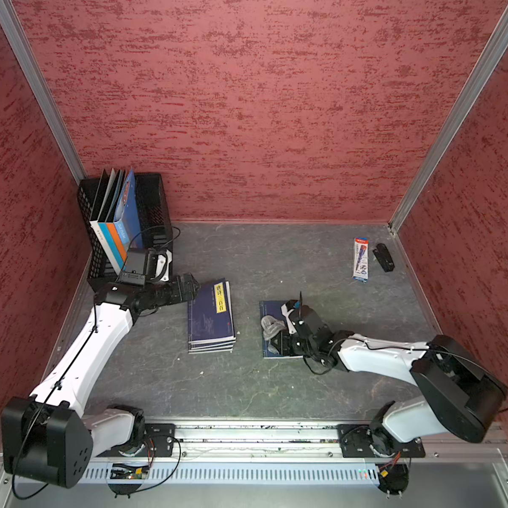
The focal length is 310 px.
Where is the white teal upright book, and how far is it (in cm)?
(103, 223), 80.2 cm
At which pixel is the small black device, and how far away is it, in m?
(381, 252), 1.097 m
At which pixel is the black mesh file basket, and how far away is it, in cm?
(157, 222), 115.8 cm
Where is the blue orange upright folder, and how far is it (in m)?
(128, 218), 0.836 m
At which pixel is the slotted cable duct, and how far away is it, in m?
(270, 473), 0.718 m
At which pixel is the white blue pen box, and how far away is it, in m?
(360, 244), 1.156 m
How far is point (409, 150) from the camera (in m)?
1.02
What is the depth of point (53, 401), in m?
0.41
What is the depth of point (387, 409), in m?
0.67
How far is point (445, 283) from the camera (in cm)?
98.0
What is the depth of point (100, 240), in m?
0.85
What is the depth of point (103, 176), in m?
0.94
